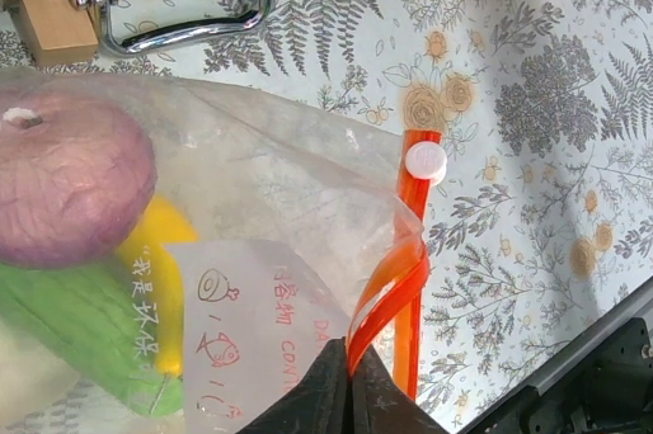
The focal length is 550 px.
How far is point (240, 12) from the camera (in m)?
0.321
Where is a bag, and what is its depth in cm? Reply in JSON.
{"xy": [109, 240], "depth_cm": 20.9}
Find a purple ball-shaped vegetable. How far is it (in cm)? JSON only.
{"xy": [38, 157], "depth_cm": 18.7}
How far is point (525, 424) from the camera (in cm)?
45.4
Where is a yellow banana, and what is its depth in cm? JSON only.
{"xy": [165, 281], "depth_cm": 22.8}
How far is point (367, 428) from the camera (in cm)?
8.5
